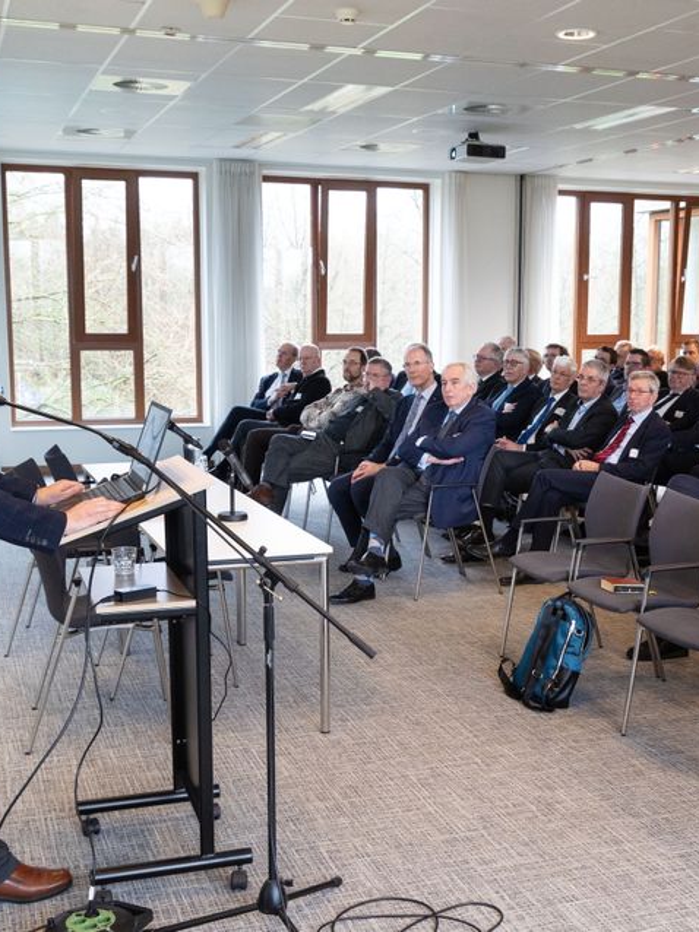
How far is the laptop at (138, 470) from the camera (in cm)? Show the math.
Edge pixels: (159, 403), (65, 508)
Real span ≈ 39.5 cm
Span in pixels = sqrt((159 - 65)^2 + (508 - 403)^2) = 141 px
Focal length ≈ 1130 px
Depth = focal length * real span / span in pixels = 1130 * 39.5 / 141 = 316.6 cm
